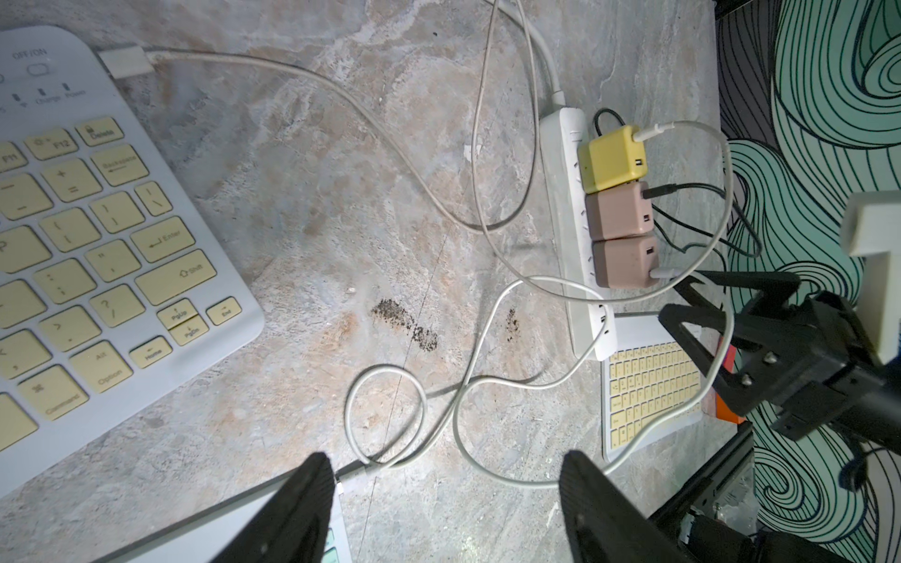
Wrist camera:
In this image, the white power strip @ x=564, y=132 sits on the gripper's right.
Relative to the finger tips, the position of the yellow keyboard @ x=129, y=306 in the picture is higher.
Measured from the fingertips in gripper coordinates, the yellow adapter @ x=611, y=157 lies 14.6 centimetres right, 5.8 centimetres up and 23.0 centimetres forward.
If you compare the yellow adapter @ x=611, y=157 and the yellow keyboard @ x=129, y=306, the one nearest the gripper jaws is the yellow keyboard.
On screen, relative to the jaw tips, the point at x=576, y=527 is lower.
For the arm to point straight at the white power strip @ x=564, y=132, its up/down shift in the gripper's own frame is 7.6 centimetres up.
